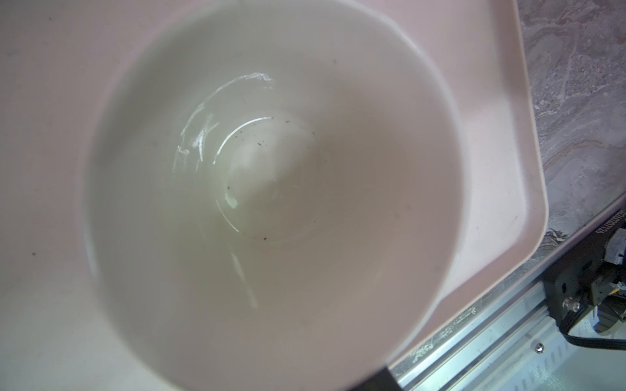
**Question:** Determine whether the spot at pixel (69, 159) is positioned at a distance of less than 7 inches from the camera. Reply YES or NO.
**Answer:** YES

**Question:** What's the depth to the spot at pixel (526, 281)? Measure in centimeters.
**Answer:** 21.3 centimeters

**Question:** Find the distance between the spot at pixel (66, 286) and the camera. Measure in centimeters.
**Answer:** 11.0 centimeters

